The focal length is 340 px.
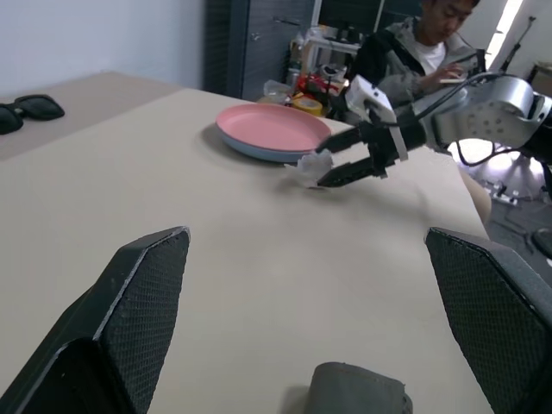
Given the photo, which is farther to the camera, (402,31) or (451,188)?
(402,31)

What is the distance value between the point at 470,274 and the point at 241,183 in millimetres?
379

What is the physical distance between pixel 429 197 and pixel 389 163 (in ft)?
0.42

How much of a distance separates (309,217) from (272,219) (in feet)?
0.15

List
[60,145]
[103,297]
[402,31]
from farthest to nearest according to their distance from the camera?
1. [402,31]
2. [60,145]
3. [103,297]

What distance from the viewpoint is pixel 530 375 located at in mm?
61

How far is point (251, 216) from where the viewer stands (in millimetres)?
383

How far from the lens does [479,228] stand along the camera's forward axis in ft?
1.45

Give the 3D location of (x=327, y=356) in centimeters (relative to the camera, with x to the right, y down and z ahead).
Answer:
(3.6, 10.7, 24.4)

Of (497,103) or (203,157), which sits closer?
(497,103)

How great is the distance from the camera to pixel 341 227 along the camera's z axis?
0.39 meters

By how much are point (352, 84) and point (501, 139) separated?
18.4 centimetres

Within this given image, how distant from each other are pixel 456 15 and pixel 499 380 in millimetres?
1471

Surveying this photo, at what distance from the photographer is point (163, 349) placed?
80 millimetres

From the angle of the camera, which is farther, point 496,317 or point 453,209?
point 453,209

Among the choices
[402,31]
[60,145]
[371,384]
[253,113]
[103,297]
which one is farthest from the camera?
[402,31]

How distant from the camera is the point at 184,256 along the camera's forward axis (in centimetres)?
10.0

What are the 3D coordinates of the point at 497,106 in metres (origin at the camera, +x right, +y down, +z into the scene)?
(0.241, -0.112, 0.367)

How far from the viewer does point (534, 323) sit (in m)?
0.06

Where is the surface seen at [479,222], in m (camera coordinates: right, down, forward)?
(0.273, 0.020, 0.454)

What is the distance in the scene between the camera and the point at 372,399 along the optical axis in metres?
0.19

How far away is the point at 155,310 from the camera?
7.7 centimetres

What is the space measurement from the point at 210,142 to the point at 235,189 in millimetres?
149
